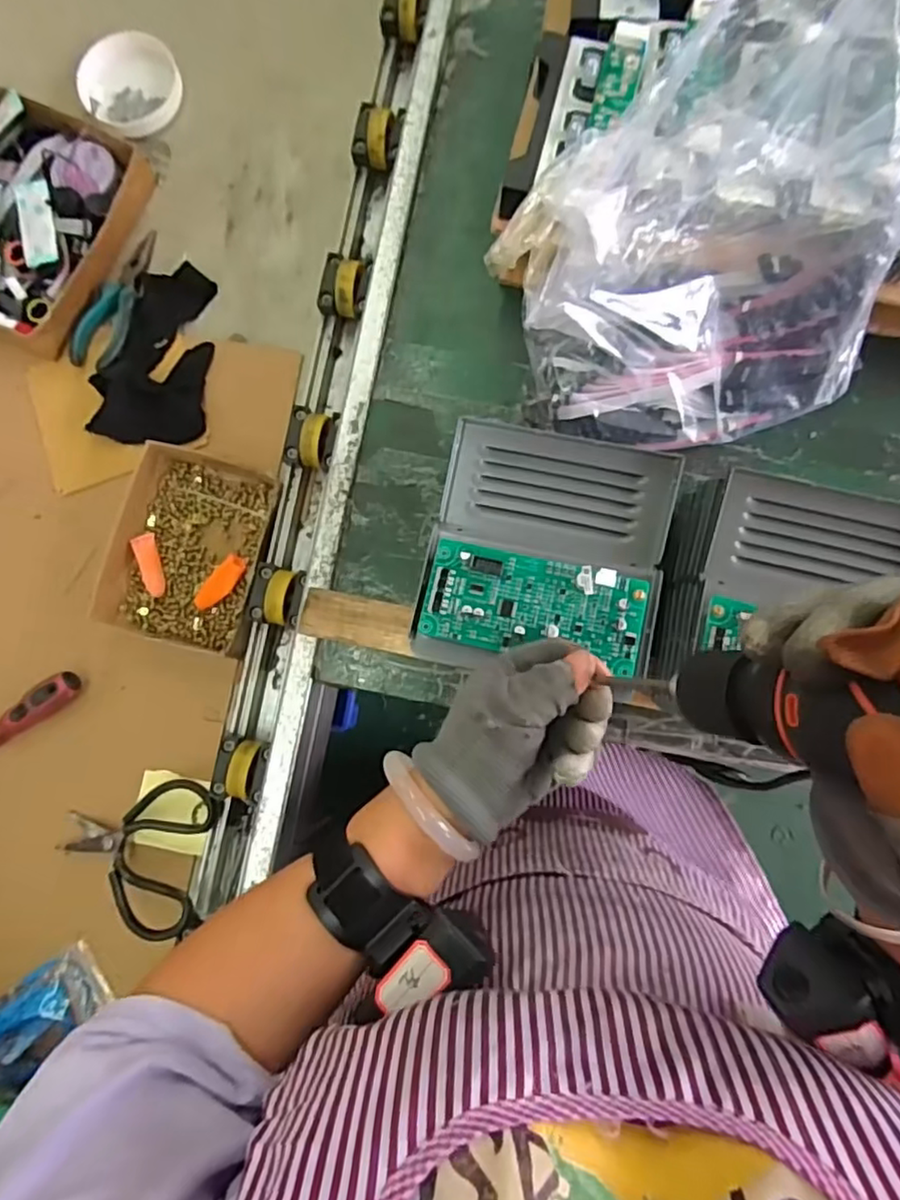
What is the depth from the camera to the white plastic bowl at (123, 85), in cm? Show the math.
Edges: (132, 30), (132, 140)
Physical size across the view ≈ 11.4 cm
Size in pixels = 140 - 30 = 110 px
Focal length ≈ 630 px
Depth = focal length * physical size / size in pixels = 630 * 11.4 / 110 = 65.3 cm
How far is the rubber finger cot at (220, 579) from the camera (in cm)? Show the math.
Edges: (242, 557), (197, 611)
Physical size across the view ≈ 6.5 cm
Size in pixels = sqrt((242 - 197)^2 + (611 - 557)^2) = 70 px
Depth = focal length * physical size / size in pixels = 630 * 6.5 / 70 = 58.5 cm
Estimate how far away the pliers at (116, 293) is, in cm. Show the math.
Edges: (146, 235), (100, 370)
Physical size across the view ≈ 14.2 cm
Size in pixels = sqrt((146 - 100)^2 + (370 - 235)^2) = 143 px
Depth = focal length * physical size / size in pixels = 630 * 14.2 / 143 = 62.6 cm
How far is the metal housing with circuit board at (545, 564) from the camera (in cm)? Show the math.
Edges: (513, 425), (467, 667)
Physical size across the view ≈ 16.3 cm
Size in pixels = sqrt((513 - 467)^2 + (667 - 425)^2) = 246 px
Depth = focal length * physical size / size in pixels = 630 * 16.3 / 246 = 41.7 cm
